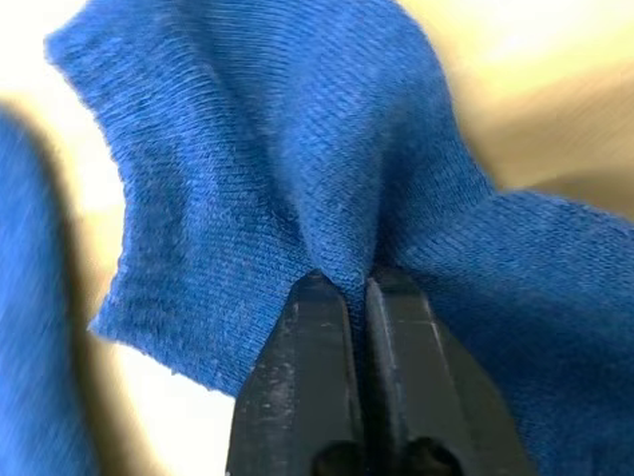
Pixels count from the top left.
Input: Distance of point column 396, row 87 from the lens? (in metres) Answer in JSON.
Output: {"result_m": 0.096}
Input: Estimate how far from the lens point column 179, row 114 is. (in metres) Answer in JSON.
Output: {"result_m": 0.101}
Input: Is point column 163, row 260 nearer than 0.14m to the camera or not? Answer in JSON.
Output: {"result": true}
